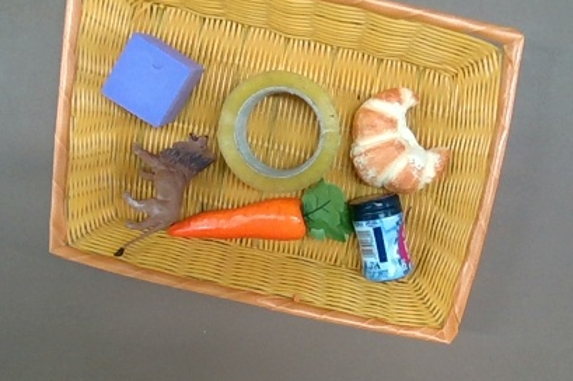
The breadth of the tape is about 110 millimeters.
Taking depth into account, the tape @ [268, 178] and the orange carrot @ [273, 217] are 40 millimeters apart.
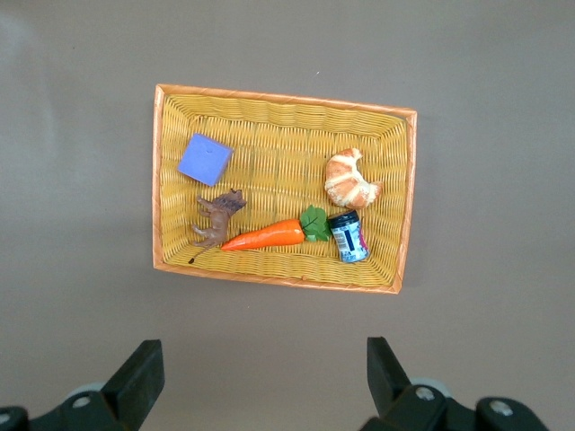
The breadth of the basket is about 394 millimeters.
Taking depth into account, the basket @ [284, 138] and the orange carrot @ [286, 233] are 157 millimeters apart.
